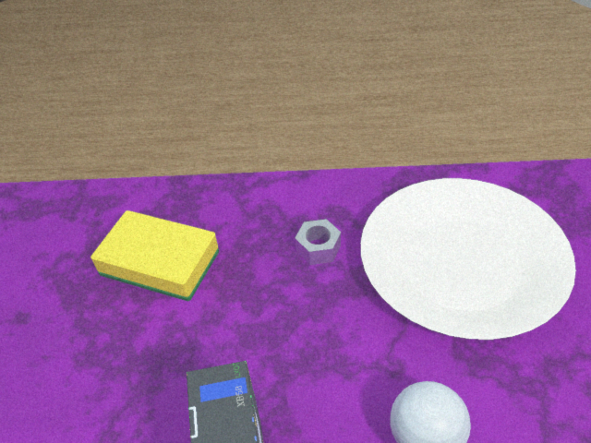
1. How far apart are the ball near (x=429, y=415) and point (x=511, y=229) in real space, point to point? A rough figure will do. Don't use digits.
Two hundred forty-two millimetres
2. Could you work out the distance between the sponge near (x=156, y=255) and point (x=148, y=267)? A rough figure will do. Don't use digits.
Fifteen millimetres
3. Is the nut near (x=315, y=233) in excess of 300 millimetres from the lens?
Yes
